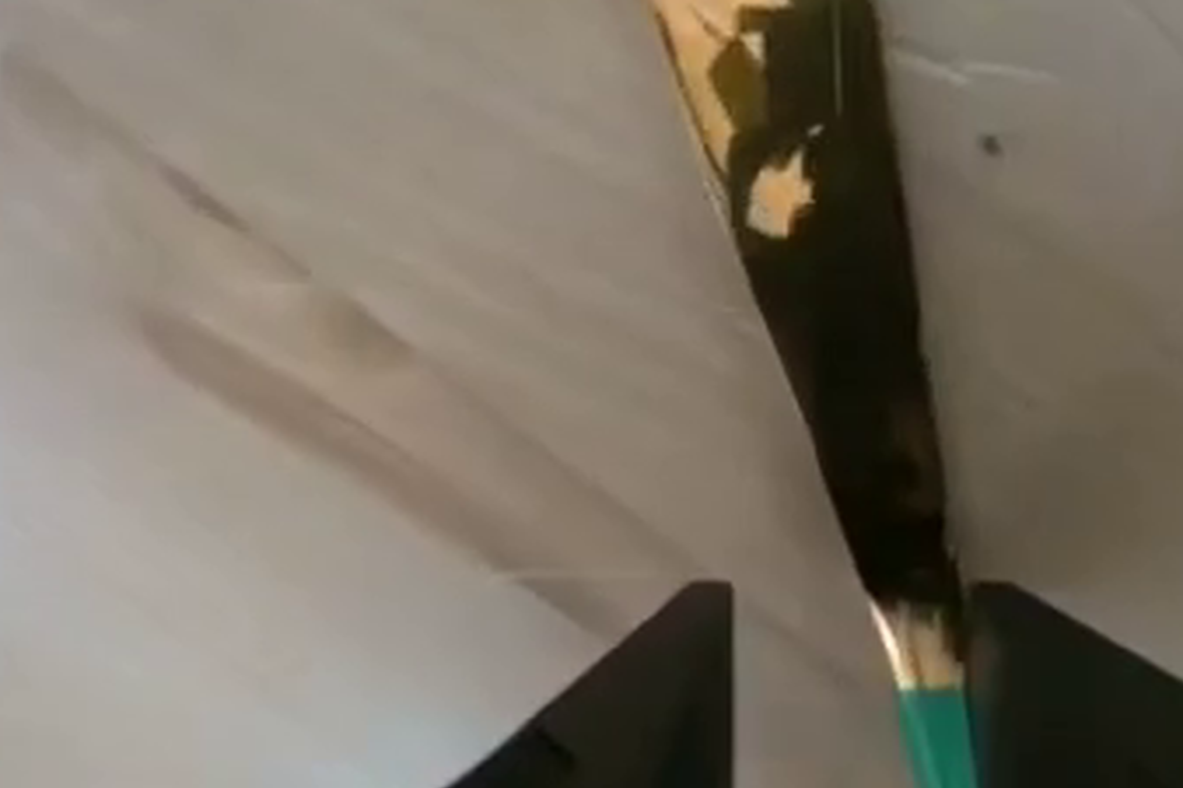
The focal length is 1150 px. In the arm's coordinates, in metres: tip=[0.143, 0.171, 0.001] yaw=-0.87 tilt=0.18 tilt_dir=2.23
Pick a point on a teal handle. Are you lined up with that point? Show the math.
Teal handle: at (932, 751)
Going straight down, the gripper lands at: (864, 629)
Error right in the picture ≈ 0.007 m
Error up in the picture ≈ -0.010 m
Picture right, in the arm's axes = (cos(yaw), sin(yaw)) = (cos(-0.87), sin(-0.87)) = (0.645, -0.764)
Picture up, in the arm's axes = (-sin(yaw), cos(yaw)) = (0.764, 0.645)
Move = error right × picture right + error up × picture up = 0.007 × (0.645, -0.764) + (-0.010) × (0.764, 0.645) = (-0.003, -0.012) m
Goal = tip + move = (0.143, 0.171) + (-0.003, -0.012) = (0.140, 0.159) m
Length of the move = √((-0.003)² + (-0.012)²) = 0.012 m
Lined up (within 0.02 m)? 0.012 < 0.02, so yes
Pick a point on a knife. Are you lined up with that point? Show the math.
Knife: at (813, 264)
Going straight down, the gripper lands at: (864, 629)
Error right in the picture ≈ -0.006 m
Error up in the picture ≈ 0.035 m
Picture right, in the arm's axes = (cos(yaw), sin(yaw)) = (cos(-0.87), sin(-0.87)) = (0.645, -0.764)
Picture up, in the arm's axes = (-sin(yaw), cos(yaw)) = (0.764, 0.645)
Move = error right × picture right + error up × picture up = -0.006 × (0.645, -0.764) + 0.035 × (0.764, 0.645) = (0.023, 0.027) m
Goal = tip + move = (0.143, 0.171) + (0.023, 0.027) = (0.166, 0.198) m
Length of the move = √(0.023² + 0.027²) = 0.035 m
Lined up (within 0.02 m)? 0.035 ≥ 0.02, so no
